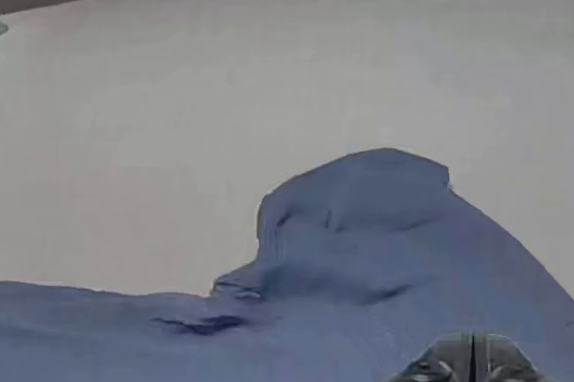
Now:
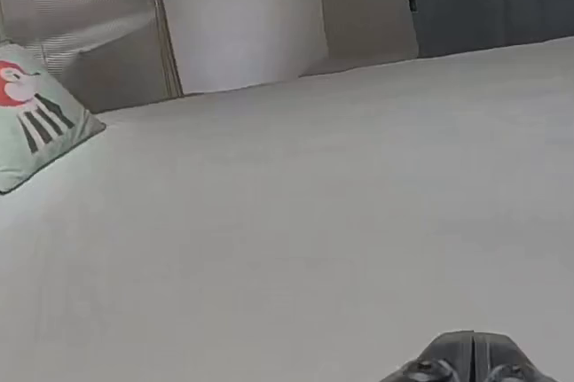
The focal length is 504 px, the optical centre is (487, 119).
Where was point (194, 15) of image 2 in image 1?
out of view
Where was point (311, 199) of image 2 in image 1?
[168, 125]
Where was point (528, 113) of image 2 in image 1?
[450, 35]
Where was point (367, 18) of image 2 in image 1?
out of view
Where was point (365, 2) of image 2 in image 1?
out of view
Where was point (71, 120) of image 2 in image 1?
out of view
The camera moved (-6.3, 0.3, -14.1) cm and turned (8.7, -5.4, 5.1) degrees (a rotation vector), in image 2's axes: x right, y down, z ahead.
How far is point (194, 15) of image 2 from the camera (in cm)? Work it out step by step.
Same point in image 1: out of view, so can't triangulate
Depth by eye ≈ 266.5 cm
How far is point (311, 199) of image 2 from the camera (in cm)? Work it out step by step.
Same point in image 1: (168, 125)
Lens distortion: too large to triangulate
Depth by eye ≈ 64.9 cm
